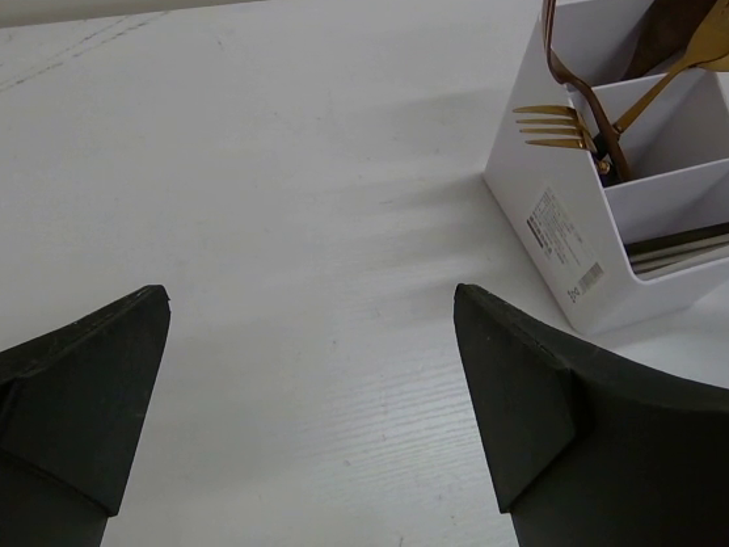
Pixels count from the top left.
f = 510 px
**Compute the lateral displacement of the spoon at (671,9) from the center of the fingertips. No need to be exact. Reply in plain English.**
For the spoon at (671,9): 8 inches to the right.

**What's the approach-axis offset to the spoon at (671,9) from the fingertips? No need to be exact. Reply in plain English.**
About 8 inches.

